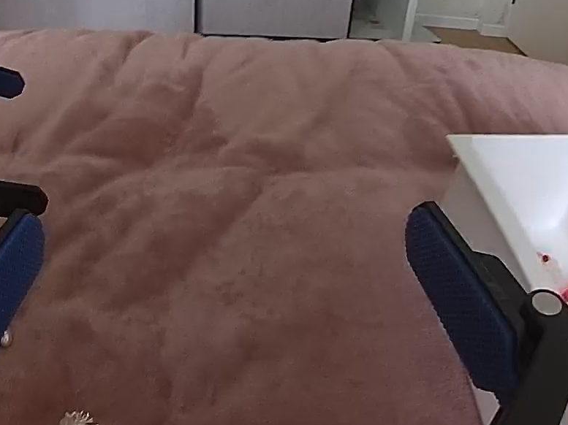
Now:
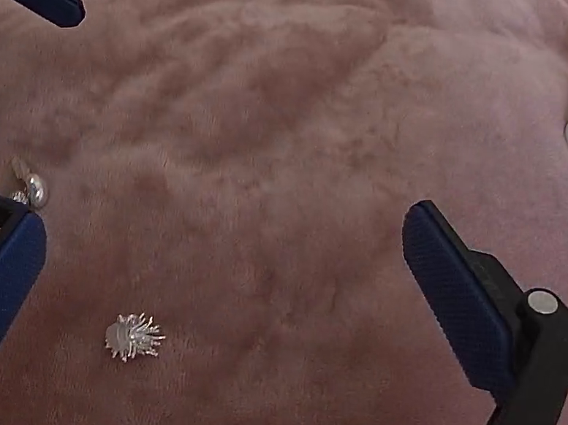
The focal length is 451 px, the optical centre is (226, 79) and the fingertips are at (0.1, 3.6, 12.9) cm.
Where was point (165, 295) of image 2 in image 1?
[96, 398]
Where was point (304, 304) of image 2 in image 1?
[192, 400]
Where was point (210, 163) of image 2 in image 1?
[120, 308]
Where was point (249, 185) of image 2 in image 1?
[149, 322]
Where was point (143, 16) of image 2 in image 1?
[66, 196]
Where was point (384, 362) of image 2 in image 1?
out of view
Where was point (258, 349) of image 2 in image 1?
out of view
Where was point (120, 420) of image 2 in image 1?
out of view
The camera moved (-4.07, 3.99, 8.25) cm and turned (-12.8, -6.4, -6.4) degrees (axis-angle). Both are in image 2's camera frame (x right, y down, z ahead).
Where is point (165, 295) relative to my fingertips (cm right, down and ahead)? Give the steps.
Match in image 1: (96, 398)
Lens distortion: too large to triangulate
Depth ≈ 15.0 cm
Right of the camera ≈ -2.2 cm
Down from the camera ≈ 7.9 cm
From the fingertips = (right, down, depth) − fingertips = (-2.2, 7.9, 15.0) − (0.1, 3.6, 12.9) = (-2.3, 4.3, 2.1) cm
Would the fingertips close on that exact spot? no
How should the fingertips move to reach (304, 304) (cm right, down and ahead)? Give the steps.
Match in image 1: (192, 400)
Lens distortion: too large to triangulate
Depth ≈ 15.1 cm
Right of the camera ≈ 2.9 cm
Down from the camera ≈ 8.4 cm
From the fingertips = (right, down, depth) − fingertips = (2.9, 8.4, 15.1) − (0.1, 3.6, 12.9) = (2.8, 4.8, 2.2) cm
Would the fingertips close on that exact spot? no
